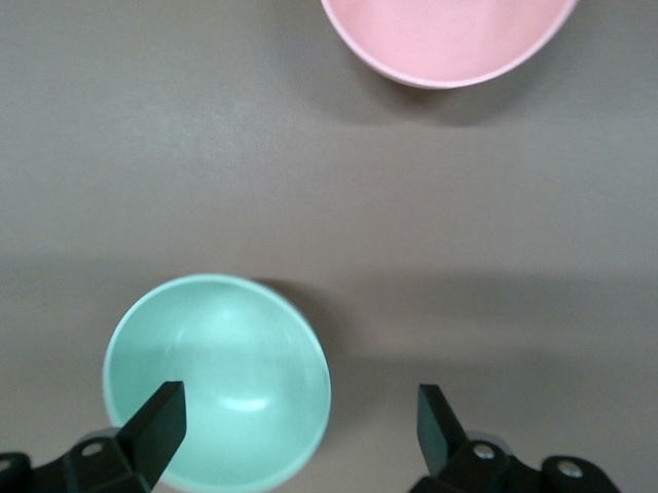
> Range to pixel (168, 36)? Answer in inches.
about 10.2 in
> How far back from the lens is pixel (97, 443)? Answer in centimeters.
about 10.7 cm
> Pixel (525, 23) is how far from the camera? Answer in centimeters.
about 21.5 cm
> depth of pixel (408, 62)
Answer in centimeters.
about 23.5 cm
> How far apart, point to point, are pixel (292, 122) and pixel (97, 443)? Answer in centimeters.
about 20.8 cm
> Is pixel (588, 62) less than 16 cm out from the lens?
no
